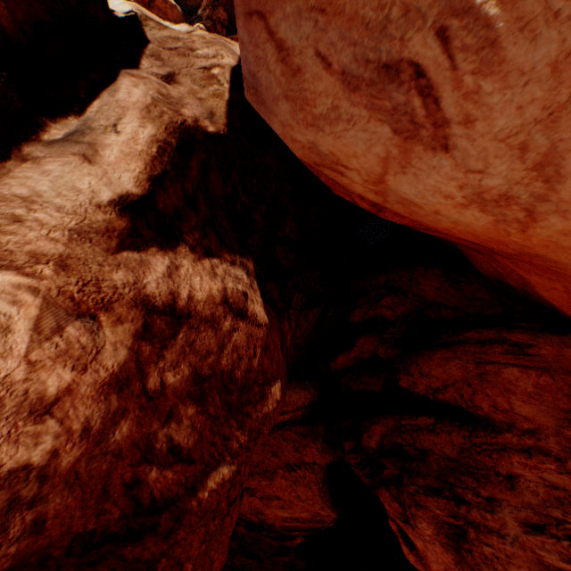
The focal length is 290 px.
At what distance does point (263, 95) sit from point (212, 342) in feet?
14.1

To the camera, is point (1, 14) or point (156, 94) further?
point (156, 94)

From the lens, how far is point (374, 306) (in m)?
9.33

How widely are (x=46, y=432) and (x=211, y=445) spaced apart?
2880mm

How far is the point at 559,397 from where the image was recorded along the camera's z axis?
6121 mm

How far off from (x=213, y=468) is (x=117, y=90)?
7202 mm

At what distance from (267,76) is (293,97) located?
717 millimetres

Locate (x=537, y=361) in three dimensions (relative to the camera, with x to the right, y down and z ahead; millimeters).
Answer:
(5728, 1734, 6488)

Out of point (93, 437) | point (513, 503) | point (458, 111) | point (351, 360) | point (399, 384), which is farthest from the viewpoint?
point (351, 360)

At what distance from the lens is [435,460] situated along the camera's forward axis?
23.3 feet

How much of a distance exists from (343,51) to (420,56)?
863 mm

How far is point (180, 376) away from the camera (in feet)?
15.2

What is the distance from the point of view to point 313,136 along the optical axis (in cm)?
419

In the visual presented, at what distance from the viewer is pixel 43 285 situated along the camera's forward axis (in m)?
3.33

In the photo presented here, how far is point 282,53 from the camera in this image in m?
3.89

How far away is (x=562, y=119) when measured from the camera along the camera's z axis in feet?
8.80

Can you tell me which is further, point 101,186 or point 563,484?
point 563,484

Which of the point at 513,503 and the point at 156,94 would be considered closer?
the point at 156,94

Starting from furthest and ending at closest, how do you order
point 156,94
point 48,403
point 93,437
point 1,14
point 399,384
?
1. point 399,384
2. point 156,94
3. point 1,14
4. point 93,437
5. point 48,403

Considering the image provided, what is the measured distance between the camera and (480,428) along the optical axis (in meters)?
6.57

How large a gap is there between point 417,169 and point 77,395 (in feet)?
16.1

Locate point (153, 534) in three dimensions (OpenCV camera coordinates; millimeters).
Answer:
(-1967, 3702, 4238)

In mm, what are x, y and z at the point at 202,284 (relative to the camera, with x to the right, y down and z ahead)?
(-1568, -25, 5367)
